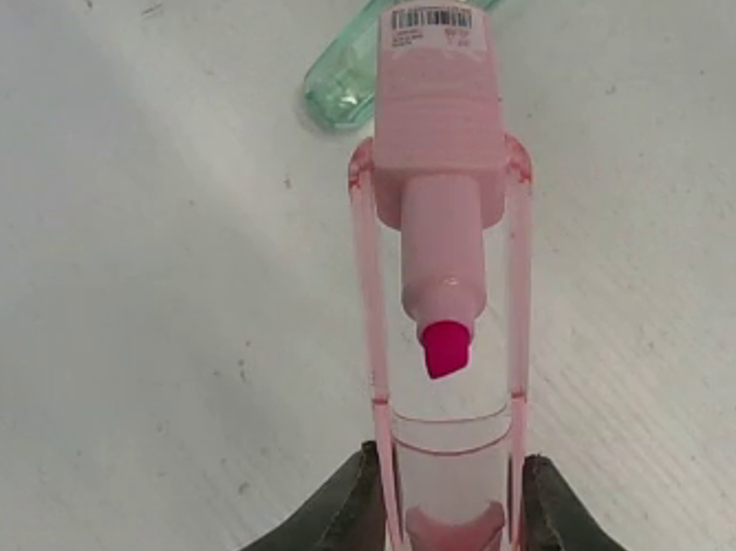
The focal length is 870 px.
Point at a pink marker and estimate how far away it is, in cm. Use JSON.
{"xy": [441, 181], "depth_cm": 11.4}
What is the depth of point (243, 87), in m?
0.26
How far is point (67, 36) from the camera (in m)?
0.26
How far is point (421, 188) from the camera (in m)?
0.11
